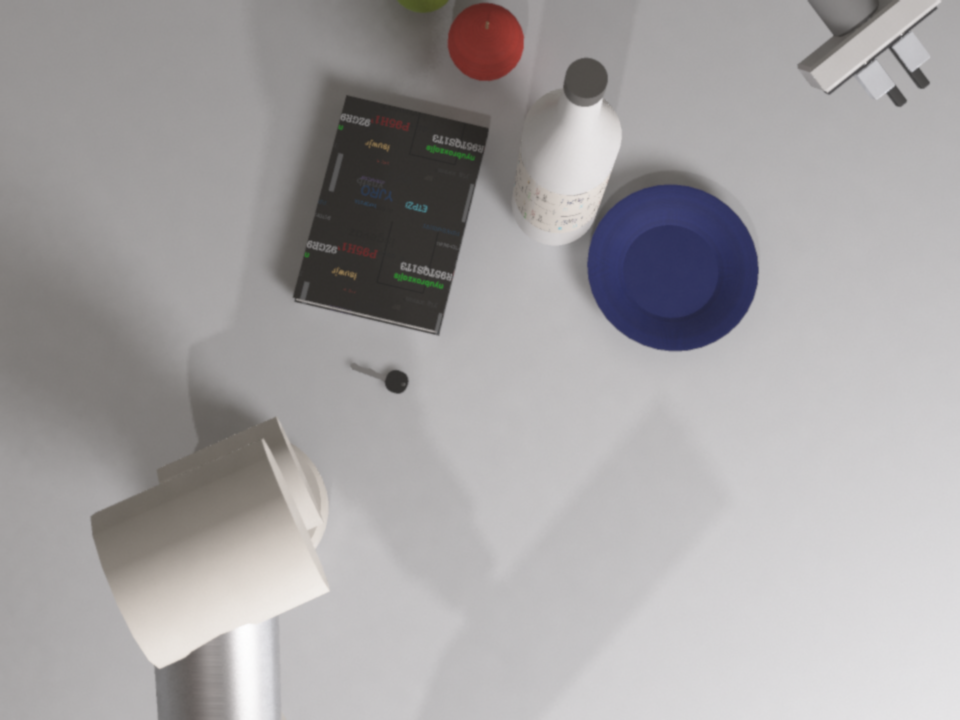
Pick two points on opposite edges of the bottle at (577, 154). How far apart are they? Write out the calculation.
Real size ≈ 7.3 cm
Edges: (522, 136), (612, 166)
Size in pixels = √((612 − 522)² + (166 − 136)²) = 95 px
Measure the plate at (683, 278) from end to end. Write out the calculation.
Real size ≈ 14.9 cm
Edges: (612, 207), (733, 328)
Size in pixels = √((733 − 612)² + (328 − 207)²) = 171 px
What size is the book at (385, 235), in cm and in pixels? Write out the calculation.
Real size ≈ 19.2 cm
Edges: (365, 318), (416, 111)
Size in pixels = √((416 − 365)² + (318 − 111)²) = 213 px
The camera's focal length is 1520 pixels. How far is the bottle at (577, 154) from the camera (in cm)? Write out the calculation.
Distance from the camera = focal length × real size / size in pixels = 1520 × 7.3 / 95 = 116.8 cm
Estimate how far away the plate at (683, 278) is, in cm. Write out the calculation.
Distance from the camera = focal length × real size / size in pixels = 1520 × 14.9 / 171 = 132.4 cm
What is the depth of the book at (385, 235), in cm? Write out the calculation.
Distance from the camera = focal length × real size / size in pixels = 1520 × 19.2 / 213 = 137.0 cm
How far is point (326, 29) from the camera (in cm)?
137.5
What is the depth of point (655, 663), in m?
1.276
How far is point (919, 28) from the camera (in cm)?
139.1
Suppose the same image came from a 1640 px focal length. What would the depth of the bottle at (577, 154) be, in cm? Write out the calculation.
Distance from the camera = focal length × real size / size in pixels = 1640 × 7.3 / 95 = 126.0 cm
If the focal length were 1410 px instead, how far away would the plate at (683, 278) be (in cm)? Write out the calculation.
Distance from the camera = focal length × real size / size in pixels = 1410 × 14.9 / 171 = 122.9 cm
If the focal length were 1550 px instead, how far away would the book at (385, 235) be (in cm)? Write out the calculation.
Distance from the camera = focal length × real size / size in pixels = 1550 × 19.2 / 213 = 139.7 cm
